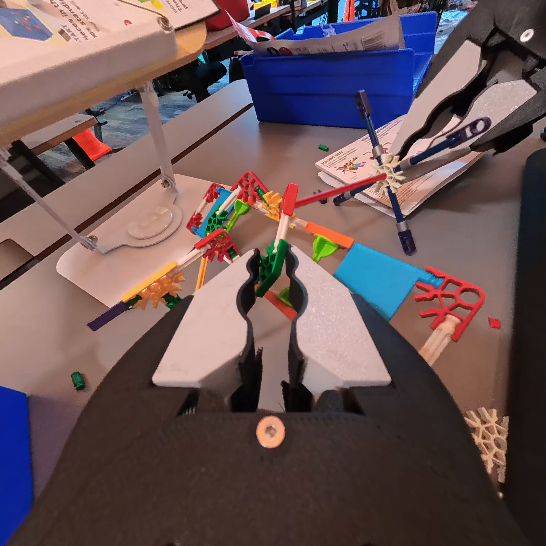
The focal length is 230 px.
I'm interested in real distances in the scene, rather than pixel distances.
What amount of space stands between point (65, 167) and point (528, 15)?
371.6 cm

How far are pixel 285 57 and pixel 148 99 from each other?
0.824 feet

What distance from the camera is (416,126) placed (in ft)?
0.650

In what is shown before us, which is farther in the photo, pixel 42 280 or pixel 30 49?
pixel 42 280

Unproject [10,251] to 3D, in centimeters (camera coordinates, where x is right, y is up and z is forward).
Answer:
(-38.7, 3.2, 33.8)

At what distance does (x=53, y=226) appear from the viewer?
359mm

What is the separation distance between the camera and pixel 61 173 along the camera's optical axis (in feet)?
8.382

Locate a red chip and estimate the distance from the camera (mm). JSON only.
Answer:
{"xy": [494, 322], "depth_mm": 183}

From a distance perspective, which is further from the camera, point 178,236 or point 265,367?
point 178,236

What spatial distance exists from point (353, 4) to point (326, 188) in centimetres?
578.6

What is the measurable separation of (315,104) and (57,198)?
49.1 cm

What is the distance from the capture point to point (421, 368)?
6.6 cm

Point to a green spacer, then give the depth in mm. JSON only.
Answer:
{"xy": [78, 380], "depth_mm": 200}

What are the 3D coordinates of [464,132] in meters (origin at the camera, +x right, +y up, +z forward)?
(0.146, 0.107, 0.174)

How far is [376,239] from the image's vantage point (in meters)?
0.252

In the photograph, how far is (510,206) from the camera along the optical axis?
252mm

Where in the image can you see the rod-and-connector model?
[218,222]

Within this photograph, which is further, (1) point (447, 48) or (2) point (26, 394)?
(2) point (26, 394)

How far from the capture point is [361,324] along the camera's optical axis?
0.264ft

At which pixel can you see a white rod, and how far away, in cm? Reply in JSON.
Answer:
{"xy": [282, 229], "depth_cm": 13.7}

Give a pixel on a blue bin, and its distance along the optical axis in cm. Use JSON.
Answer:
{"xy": [328, 88], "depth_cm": 37.4}

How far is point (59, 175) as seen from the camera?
8.289ft

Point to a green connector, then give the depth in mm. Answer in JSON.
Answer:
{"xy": [270, 273], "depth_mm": 133}
